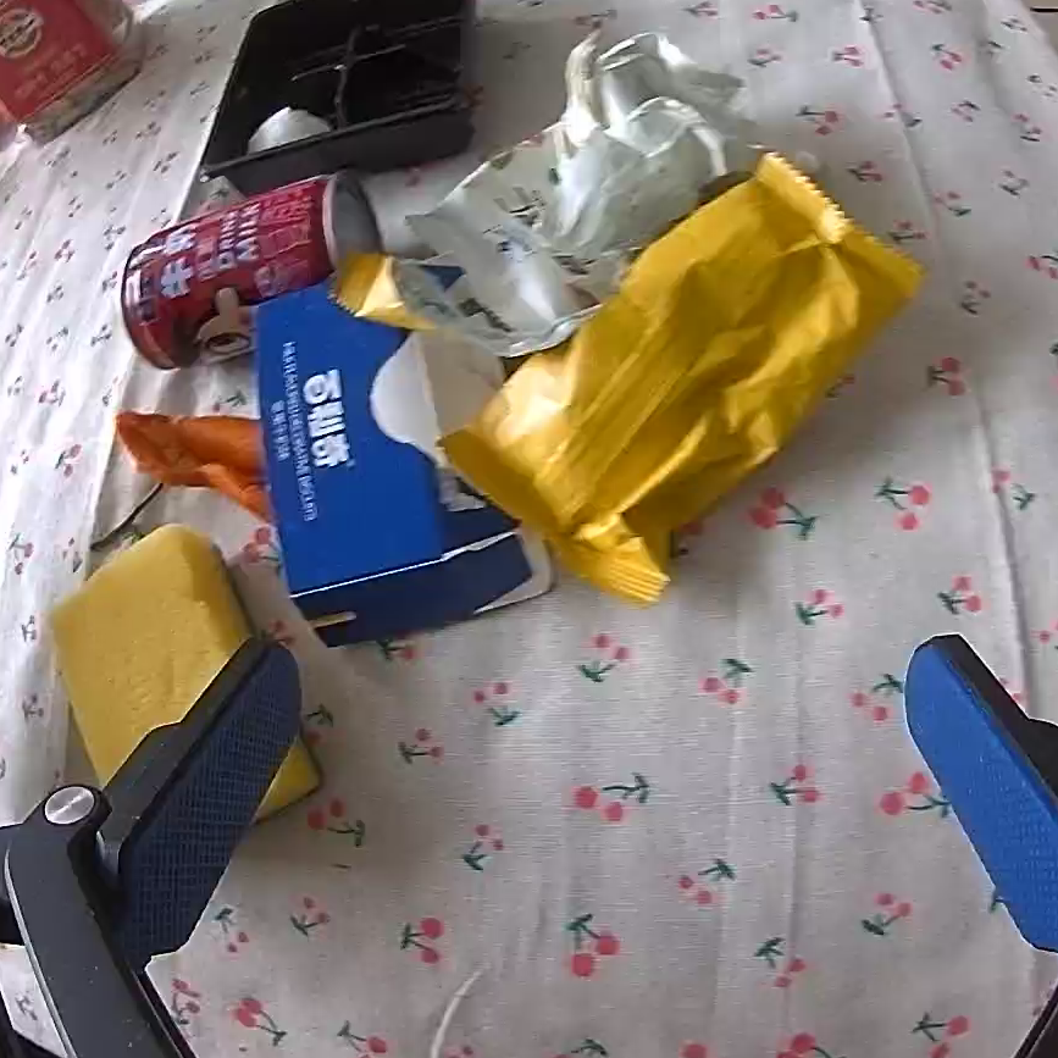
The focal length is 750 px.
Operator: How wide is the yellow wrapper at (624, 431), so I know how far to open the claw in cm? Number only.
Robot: 6
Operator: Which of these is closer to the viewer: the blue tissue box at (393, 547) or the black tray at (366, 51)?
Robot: blue tissue box
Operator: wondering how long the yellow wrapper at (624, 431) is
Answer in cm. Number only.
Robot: 12
